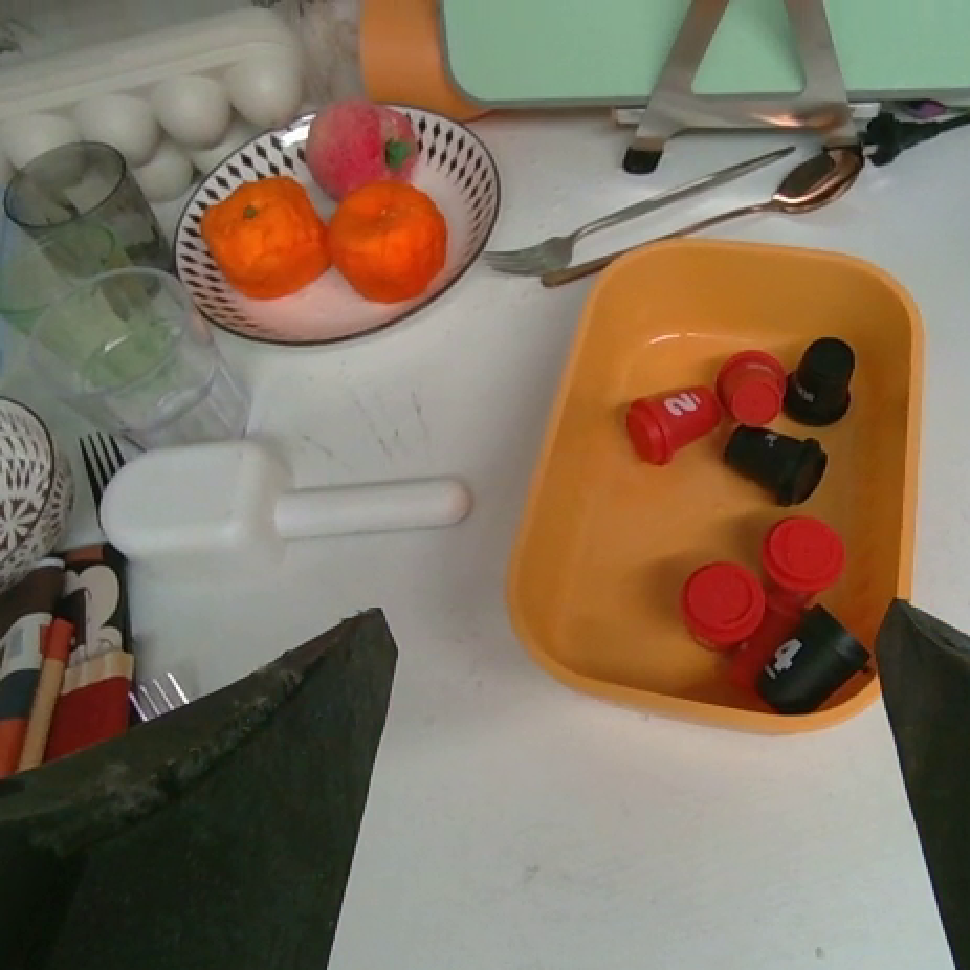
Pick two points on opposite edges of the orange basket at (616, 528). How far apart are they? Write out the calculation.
Physical span ≈ 16.3 cm
Edges: (546, 440), (914, 519)
Span in pixels = √((914 − 546)² + (519 − 440)²) = 376 px
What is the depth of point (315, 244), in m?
0.488
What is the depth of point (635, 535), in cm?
41.8
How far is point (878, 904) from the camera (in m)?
0.335
